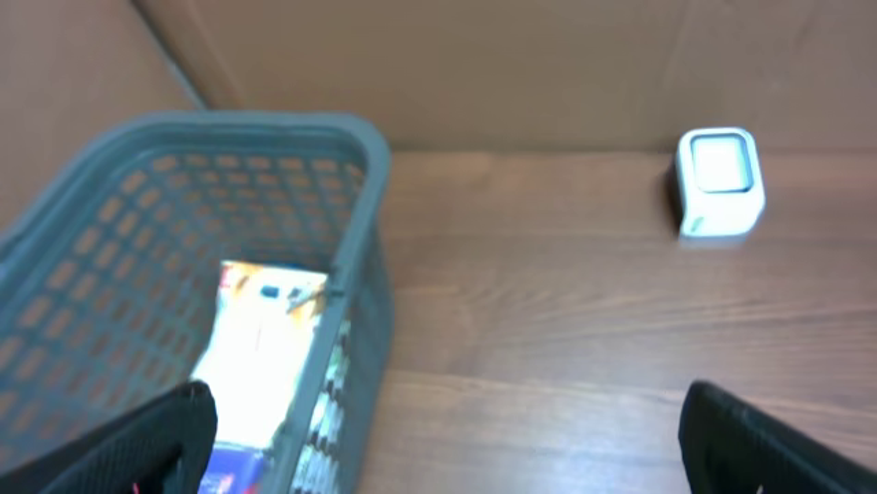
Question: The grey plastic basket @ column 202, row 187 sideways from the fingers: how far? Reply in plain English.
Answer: With respect to the gripper tips, the lateral displacement of the grey plastic basket is 22.7 cm left.

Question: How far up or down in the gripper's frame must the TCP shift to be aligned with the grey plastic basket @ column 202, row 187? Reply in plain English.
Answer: The up/down offset of the grey plastic basket @ column 202, row 187 from the tool axis, in the gripper's frame, is 6.1 cm down.

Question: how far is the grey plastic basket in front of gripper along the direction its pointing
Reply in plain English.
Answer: Projected onto the approach axis, the distance from the fingertips to the grey plastic basket comes to 33.3 cm.

